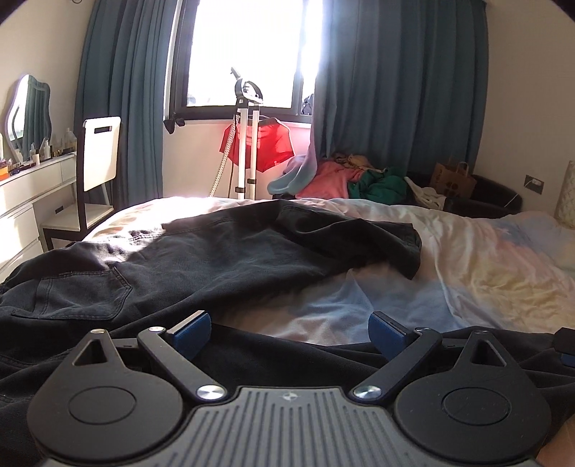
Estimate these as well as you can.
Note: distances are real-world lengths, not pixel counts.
Please estimate how far the spot at (386,60) lies from the spot at (352,174). Answer: 0.91 m.
What distance separates the spot at (165,160) from the spot at (323,69)? Answer: 1.21 m.
For this image, determine the depth of the spot at (323,69). Answer: 1.34 m.
Camera distance of the spot at (386,60)? Answer: 1.42 m.
Estimate depth: the spot at (338,81). Answer: 1.43 m.
Could you figure out which of the spot at (227,95) and the spot at (199,391) is farther away? Answer: The spot at (227,95).
